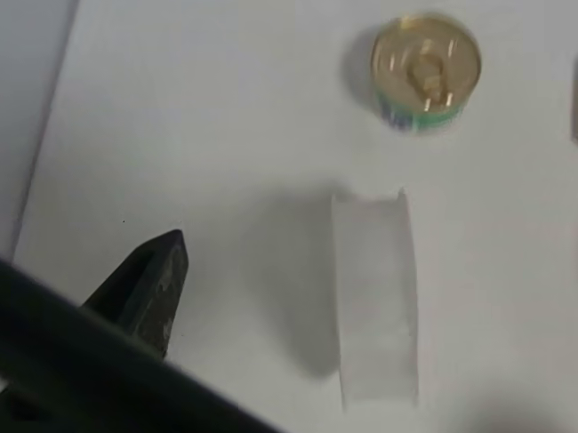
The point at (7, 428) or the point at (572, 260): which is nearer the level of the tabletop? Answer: the point at (572, 260)
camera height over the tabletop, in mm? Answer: approx. 334 mm
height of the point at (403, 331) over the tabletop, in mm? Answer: approx. 75 mm
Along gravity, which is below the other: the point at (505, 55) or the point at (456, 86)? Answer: the point at (505, 55)
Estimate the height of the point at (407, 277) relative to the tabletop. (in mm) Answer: approx. 82 mm
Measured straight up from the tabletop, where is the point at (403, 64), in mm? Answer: approx. 35 mm
